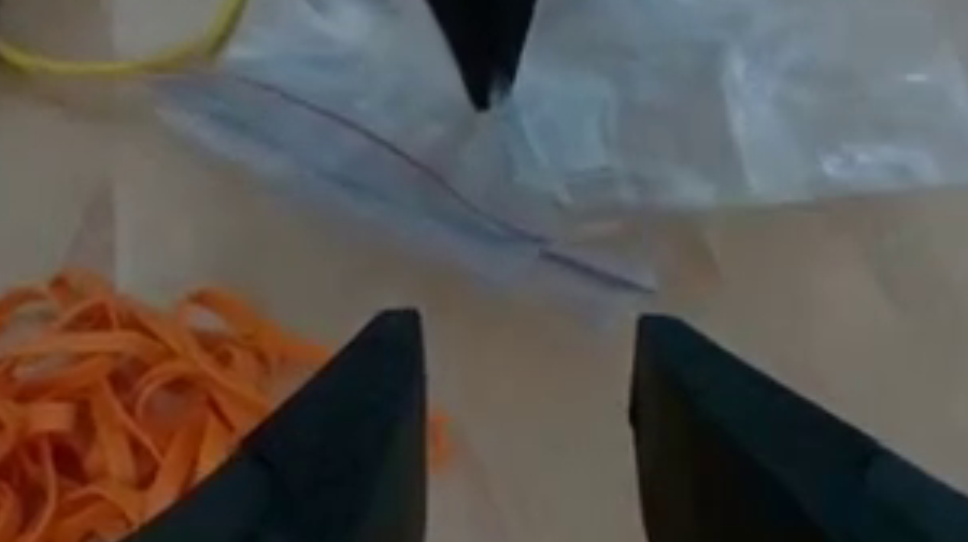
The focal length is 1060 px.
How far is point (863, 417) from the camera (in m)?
0.27
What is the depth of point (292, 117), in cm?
34.3
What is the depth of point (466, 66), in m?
0.30
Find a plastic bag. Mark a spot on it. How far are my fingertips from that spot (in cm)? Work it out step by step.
Where the fingertips would meet: at (519, 361), depth ≈ 10.9 cm
Plastic bag: at (743, 79), depth ≈ 34.5 cm
Forward = object depth − fingertip depth = 34.5 − 10.9 = 23.6 cm
Right of the fingertips ≈ 9.7 cm
Down from the fingertips ≈ -5.2 cm
Total distance = √(forward² + right² + down²) = √(23.6² + 9.7² + (-5.2)²) = 26.0 cm
